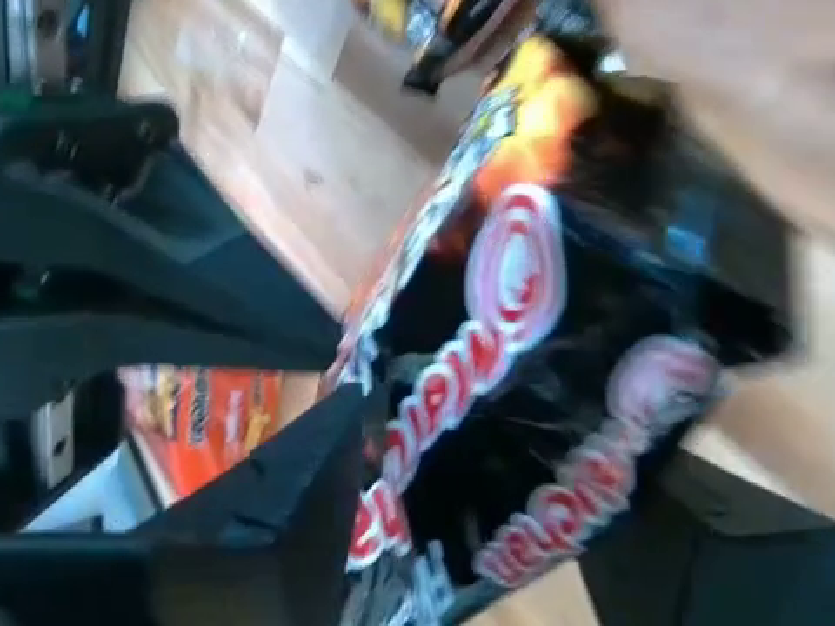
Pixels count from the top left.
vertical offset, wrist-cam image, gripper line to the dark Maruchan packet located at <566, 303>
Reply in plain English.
That's 3.4 cm up, gripper frame.
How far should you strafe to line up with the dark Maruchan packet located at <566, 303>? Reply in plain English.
0.9 cm right, approximately.
